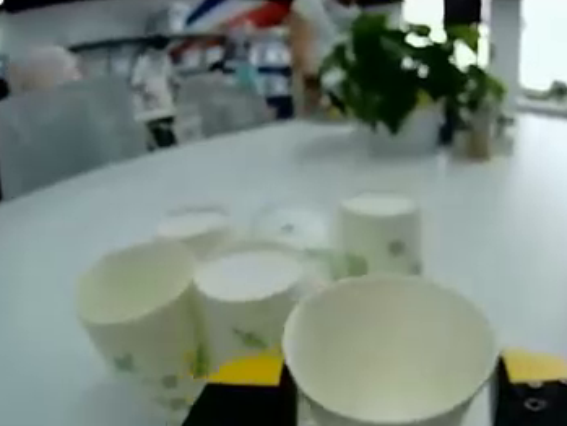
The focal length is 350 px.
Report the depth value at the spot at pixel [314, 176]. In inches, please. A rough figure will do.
About 23 inches.
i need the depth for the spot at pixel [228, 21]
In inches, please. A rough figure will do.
193 inches.
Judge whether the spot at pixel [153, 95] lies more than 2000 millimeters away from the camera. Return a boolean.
True
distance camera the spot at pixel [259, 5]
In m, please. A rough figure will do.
Maybe 5.09 meters.
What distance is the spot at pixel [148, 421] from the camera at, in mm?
It's about 167 millimeters away.
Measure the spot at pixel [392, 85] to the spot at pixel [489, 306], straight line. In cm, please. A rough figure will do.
It comes to 48 centimeters.
